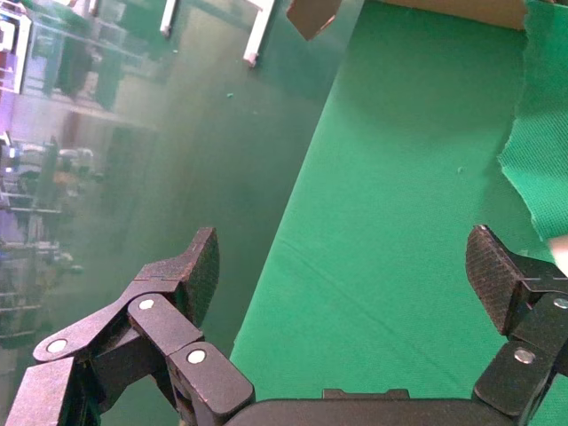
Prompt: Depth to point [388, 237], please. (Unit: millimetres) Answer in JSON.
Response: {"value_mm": 299}

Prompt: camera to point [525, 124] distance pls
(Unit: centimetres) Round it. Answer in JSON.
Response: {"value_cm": 23}

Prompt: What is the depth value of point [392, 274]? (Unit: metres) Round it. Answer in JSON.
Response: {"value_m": 0.29}

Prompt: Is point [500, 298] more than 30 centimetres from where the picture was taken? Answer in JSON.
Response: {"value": false}

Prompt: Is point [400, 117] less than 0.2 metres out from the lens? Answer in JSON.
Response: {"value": false}

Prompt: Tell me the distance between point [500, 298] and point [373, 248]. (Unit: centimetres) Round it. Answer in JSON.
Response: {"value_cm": 19}

